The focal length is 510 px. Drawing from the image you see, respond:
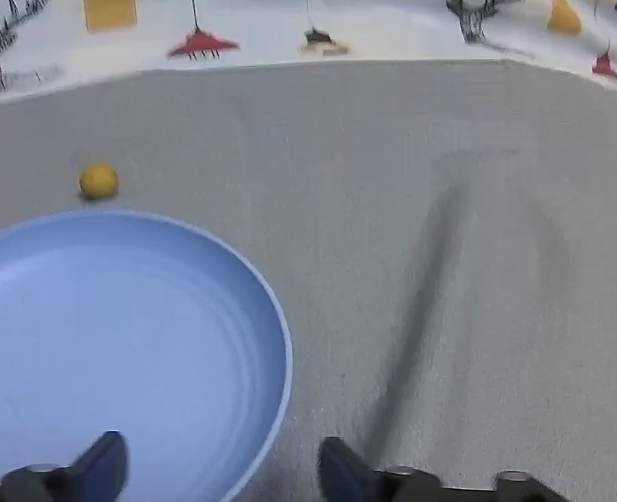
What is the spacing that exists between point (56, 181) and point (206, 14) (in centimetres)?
33.1

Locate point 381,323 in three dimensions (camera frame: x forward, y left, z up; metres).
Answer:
(0.257, -0.037, -0.035)

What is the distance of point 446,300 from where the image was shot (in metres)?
0.269

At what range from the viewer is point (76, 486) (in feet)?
0.278

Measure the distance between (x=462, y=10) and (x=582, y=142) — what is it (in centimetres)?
27.6

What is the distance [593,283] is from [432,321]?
5.19 inches

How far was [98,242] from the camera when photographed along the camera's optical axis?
0.842 ft

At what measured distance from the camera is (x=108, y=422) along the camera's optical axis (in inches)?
7.64

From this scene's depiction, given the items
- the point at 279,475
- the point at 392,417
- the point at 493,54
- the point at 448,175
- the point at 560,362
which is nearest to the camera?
the point at 279,475

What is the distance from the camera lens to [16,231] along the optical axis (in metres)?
0.238

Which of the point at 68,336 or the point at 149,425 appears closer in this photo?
the point at 149,425

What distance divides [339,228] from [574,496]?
0.658 feet

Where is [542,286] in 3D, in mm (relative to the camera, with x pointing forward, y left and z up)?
(288, -141, -17)

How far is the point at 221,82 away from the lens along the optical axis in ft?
1.559

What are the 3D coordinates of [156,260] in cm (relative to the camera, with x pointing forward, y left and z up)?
(25.7, 7.7, -0.4)

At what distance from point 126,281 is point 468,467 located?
186mm

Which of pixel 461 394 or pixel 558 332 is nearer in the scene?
pixel 461 394

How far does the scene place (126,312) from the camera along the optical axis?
24.1cm

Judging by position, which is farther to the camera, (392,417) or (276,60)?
(276,60)

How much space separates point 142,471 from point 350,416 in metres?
0.088

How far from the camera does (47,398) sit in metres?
0.198

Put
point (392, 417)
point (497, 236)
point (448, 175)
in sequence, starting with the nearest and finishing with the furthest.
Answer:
point (392, 417) < point (497, 236) < point (448, 175)

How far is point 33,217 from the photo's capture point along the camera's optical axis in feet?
1.009
